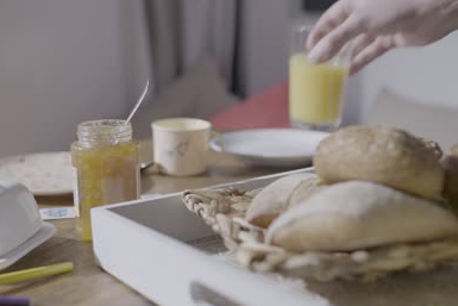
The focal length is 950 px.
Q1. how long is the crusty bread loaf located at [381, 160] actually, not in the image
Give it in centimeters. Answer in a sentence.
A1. The longest visible dimension of the crusty bread loaf located at [381, 160] is 10 cm.

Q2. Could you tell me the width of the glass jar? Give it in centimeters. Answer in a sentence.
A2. A grasp on the glass jar requires a jaw opening of about 7 cm.

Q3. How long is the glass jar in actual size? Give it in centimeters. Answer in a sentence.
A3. The longest visible dimension of the glass jar is 12 cm.

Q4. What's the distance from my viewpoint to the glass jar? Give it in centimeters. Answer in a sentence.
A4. The camera is separated from the glass jar by 91 cm.

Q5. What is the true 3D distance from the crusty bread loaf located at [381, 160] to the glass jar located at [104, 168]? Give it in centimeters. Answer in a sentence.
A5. The 3D distance between the crusty bread loaf located at [381, 160] and the glass jar located at [104, 168] comes to 29 cm.

